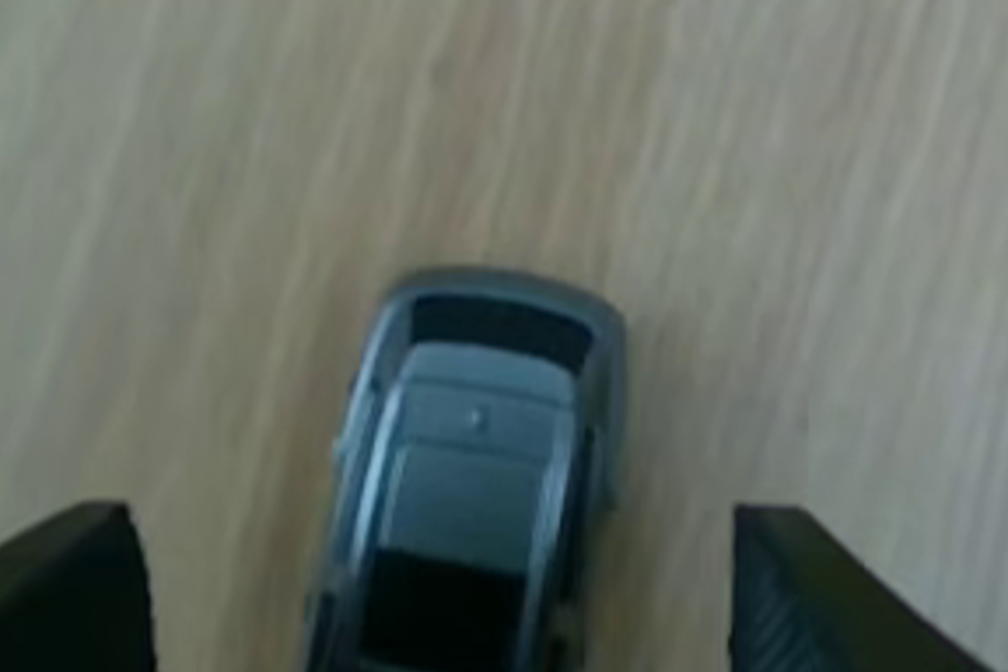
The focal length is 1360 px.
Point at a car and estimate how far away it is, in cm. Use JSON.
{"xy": [481, 446], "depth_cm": 12.4}
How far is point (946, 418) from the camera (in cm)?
14.9
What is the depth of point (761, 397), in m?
0.15
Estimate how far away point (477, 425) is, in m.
0.12
